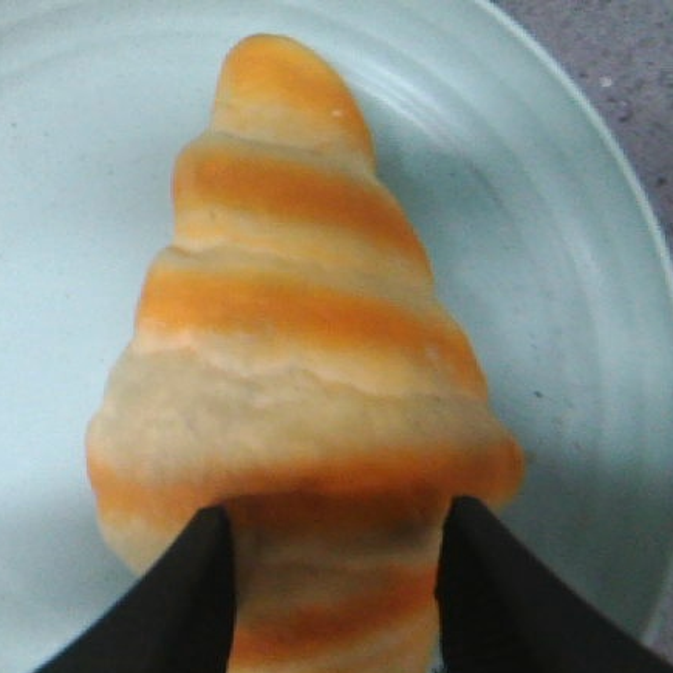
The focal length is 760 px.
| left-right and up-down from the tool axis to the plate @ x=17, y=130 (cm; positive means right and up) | (-7.1, 5.8) |
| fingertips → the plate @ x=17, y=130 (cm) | 11.8 |
